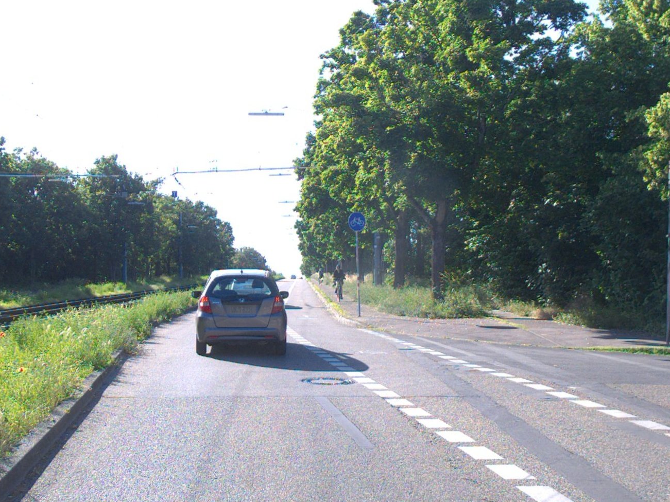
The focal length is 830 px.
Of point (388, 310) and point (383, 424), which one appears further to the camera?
point (388, 310)

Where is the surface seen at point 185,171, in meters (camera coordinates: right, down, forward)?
(-8.74, -4.42, 48.12)

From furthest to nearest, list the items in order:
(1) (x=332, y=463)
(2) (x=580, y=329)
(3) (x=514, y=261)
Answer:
(3) (x=514, y=261)
(2) (x=580, y=329)
(1) (x=332, y=463)

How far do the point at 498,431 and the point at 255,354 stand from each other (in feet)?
24.9

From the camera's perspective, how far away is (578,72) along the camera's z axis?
983 inches

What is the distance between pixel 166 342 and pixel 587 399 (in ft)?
30.8

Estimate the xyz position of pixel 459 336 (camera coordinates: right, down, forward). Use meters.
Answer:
(2.99, 1.96, 20.24)

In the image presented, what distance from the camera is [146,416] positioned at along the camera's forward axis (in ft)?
27.6

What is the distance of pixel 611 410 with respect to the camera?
930 centimetres

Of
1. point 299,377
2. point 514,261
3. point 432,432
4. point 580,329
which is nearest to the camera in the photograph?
point 432,432

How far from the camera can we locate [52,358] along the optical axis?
35.3 feet

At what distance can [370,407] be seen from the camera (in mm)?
9278

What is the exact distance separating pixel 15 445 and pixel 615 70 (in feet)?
73.9

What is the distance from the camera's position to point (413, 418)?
864cm

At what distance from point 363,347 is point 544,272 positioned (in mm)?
13011

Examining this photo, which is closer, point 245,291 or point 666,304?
point 245,291

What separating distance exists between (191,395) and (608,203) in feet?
49.1

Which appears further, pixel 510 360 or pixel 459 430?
pixel 510 360

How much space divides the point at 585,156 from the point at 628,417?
66.7 ft

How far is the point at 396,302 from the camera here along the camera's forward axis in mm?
28281

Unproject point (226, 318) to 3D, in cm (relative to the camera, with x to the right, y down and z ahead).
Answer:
(-184, 109, 1409)

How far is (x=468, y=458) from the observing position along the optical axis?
22.5 feet

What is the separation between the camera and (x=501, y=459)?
6.82 m
